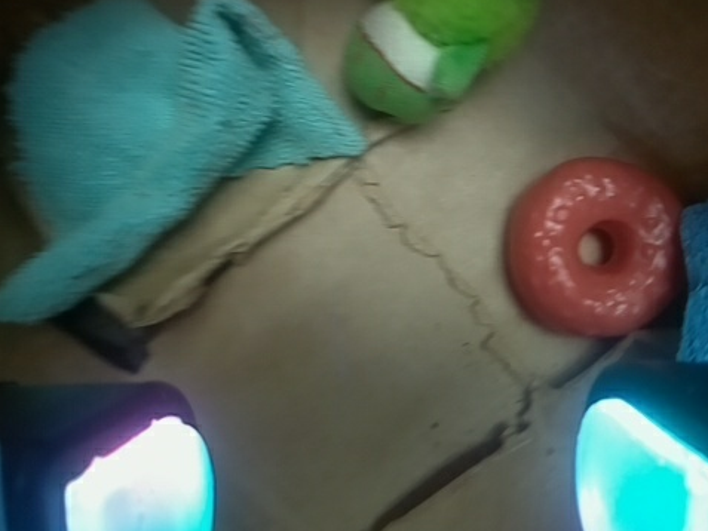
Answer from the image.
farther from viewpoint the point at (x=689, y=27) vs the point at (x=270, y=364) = point at (x=270, y=364)
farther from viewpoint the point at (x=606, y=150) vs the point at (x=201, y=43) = point at (x=606, y=150)
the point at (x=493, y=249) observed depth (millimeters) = 153
